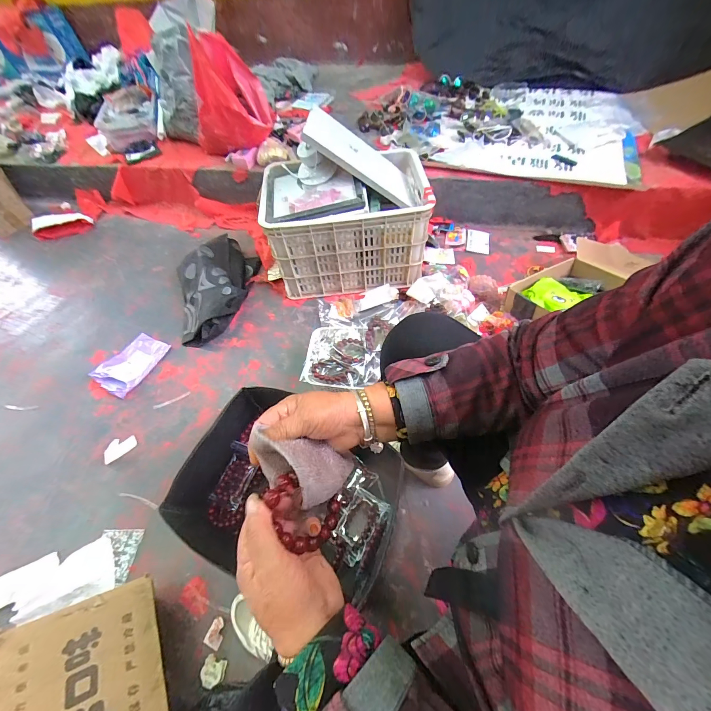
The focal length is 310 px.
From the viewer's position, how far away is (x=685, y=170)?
1076mm

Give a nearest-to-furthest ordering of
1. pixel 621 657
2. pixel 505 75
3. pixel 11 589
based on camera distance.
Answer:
pixel 621 657 → pixel 11 589 → pixel 505 75

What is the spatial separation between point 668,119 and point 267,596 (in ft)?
6.49

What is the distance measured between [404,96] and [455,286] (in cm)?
100.8

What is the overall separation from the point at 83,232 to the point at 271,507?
191.4 centimetres

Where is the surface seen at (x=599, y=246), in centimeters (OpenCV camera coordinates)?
(84.0, -37.3, 106.8)

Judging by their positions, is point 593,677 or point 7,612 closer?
point 593,677

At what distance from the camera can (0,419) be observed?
94.6cm

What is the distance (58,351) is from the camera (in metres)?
1.07

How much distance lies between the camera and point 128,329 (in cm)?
111.7

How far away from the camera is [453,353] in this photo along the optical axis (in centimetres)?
34.7

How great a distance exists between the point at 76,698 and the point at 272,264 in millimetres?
1144

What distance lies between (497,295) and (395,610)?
3.005ft

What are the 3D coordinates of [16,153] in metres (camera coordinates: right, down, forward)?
(-1.773, -1.057, 1.625)

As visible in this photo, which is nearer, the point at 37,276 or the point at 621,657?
the point at 621,657

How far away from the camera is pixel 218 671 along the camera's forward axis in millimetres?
590

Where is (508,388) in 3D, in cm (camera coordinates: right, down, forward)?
(15.9, 3.5, 32.4)

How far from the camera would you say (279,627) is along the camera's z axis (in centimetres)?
22.1

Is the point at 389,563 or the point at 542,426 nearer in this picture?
the point at 542,426

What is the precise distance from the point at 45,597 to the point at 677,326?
1.11 meters

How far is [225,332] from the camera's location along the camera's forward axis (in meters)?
1.06

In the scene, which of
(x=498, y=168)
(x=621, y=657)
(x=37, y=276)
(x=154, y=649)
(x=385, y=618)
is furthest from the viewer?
(x=37, y=276)

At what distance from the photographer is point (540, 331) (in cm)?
30.4
